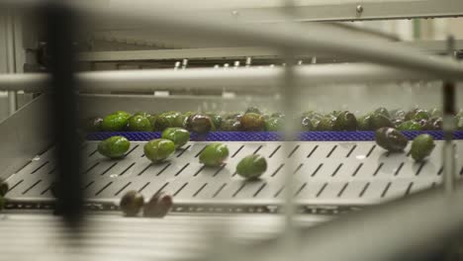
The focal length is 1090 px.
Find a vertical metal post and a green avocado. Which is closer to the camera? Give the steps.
Vertical metal post: at (448, 128), depth ≈ 265.1 cm
Green avocado: at (114, 146), depth ≈ 344.6 cm
Comparison: 265.1 < 344.6
Answer: vertical metal post
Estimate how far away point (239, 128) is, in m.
3.64
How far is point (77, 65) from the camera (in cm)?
174.2
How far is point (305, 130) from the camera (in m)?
3.61
